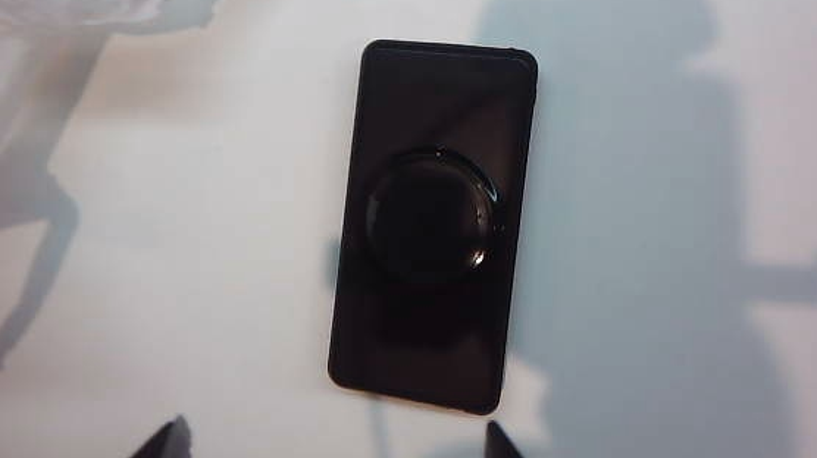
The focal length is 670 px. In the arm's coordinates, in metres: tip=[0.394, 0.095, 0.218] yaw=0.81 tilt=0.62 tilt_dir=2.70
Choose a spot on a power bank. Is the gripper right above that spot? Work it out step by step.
Power bank: pixel (432, 223)
Going straight down, the gripper lands at: (472, 286)
Gap right in the image ~ -0.015 m
Gap up in the image ~ 0.024 m
Image right, in the arm's axes = (cos(yaw), sin(yaw)) = (cos(0.81), sin(0.81)) = (0.689, 0.724)
Image up, in the arm's axes = (-sin(yaw), cos(yaw)) = (-0.724, 0.689)
Move = gap right * image right + gap up * image up = -0.015 * (0.689, 0.724) + 0.024 * (-0.724, 0.689) = (-0.028, 0.006) m
New position = tip + move = (0.394, 0.095) + (-0.028, 0.006) = (0.366, 0.101) m
Length of the move = sqrt((-0.028)**2 + 0.006**2) = 0.029 m
Lined up (within 0.02 m)? 0.029 >= 0.02, so no
